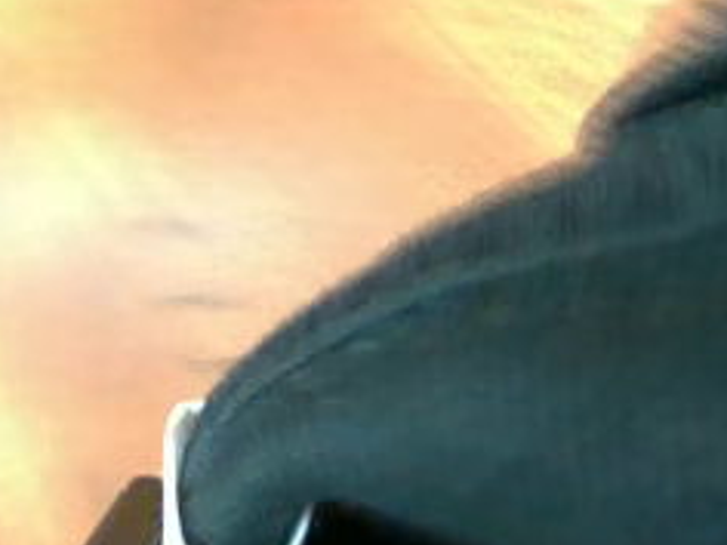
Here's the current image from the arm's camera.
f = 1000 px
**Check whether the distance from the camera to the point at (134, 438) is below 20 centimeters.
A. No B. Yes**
A

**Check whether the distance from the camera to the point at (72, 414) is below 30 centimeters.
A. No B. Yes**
A

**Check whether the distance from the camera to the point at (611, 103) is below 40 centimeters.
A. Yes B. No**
A

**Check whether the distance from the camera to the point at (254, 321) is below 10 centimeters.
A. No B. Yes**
A

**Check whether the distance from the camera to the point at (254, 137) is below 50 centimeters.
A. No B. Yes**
B

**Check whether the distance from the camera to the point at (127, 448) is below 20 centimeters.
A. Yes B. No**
B

